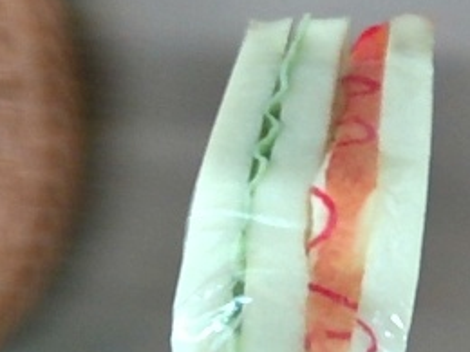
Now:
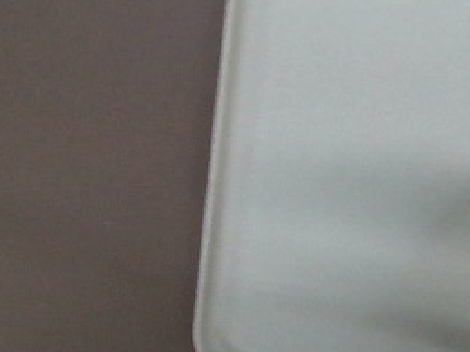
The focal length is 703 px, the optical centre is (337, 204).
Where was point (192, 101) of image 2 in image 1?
out of view
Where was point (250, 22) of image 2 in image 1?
out of view
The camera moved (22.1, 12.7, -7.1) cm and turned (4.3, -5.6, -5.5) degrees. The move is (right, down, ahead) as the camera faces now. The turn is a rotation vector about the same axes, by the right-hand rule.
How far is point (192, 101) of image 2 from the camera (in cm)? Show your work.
In image 1: out of view, so can't triangulate
Depth ≈ 37.7 cm
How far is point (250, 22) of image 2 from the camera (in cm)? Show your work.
In image 1: out of view, so can't triangulate
Depth ≈ 36.0 cm
